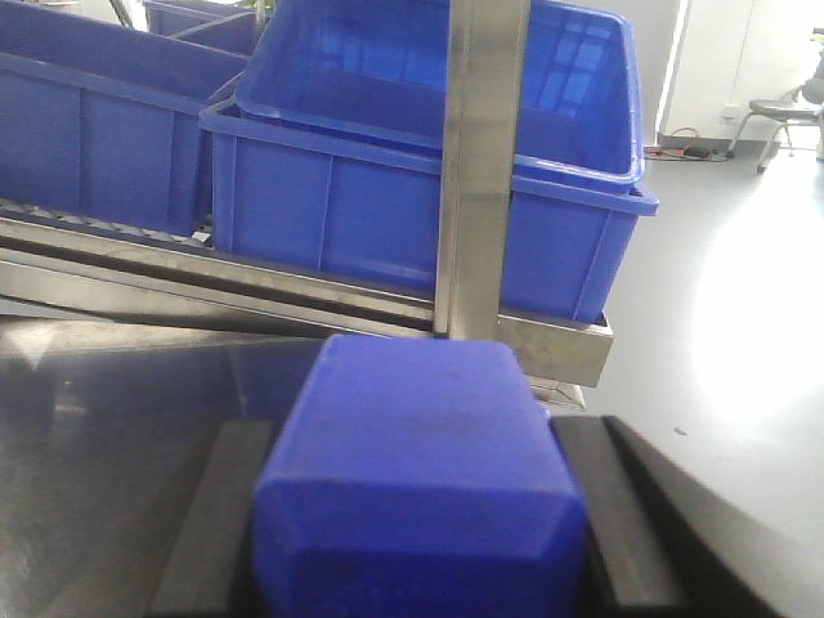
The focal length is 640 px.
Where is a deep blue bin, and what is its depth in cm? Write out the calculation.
Location: (419, 496)
Edges: (260, 477), (571, 477)
Size in pixels = 571 - 260 = 311 px
Actual size ≈ 3.9 cm
Depth = focal length × actual size / size in pixels = 640 × 3.9 / 311 = 8.0 cm
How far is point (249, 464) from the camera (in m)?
0.092
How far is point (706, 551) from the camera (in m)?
0.072
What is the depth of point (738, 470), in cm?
151.4
